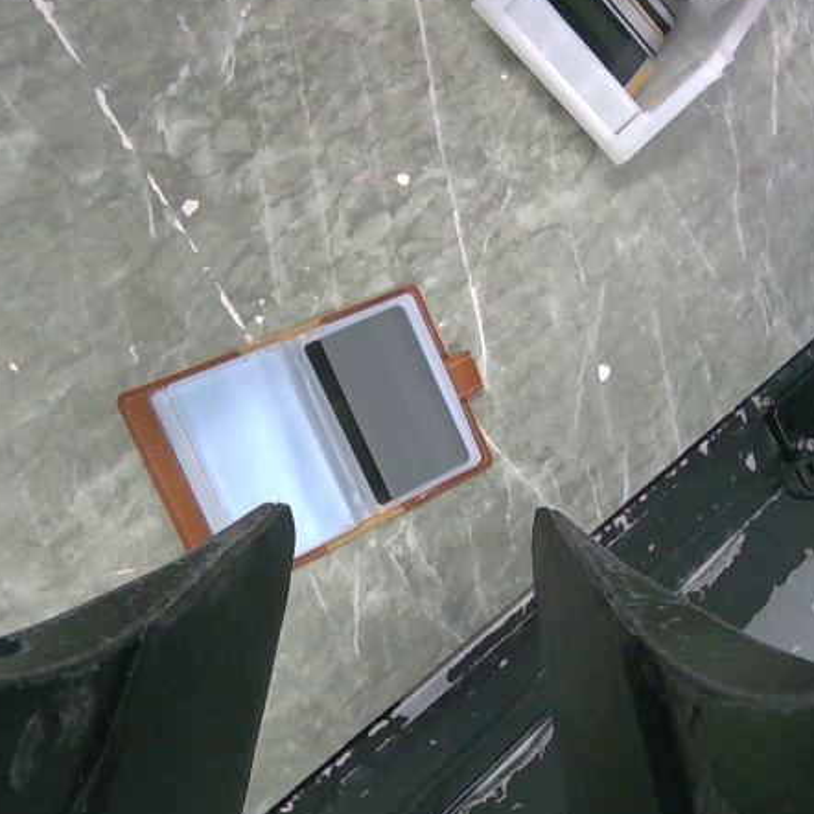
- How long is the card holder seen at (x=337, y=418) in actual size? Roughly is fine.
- 17 cm
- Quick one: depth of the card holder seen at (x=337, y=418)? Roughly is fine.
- 35 cm
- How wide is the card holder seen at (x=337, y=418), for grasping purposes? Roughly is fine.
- 10 cm
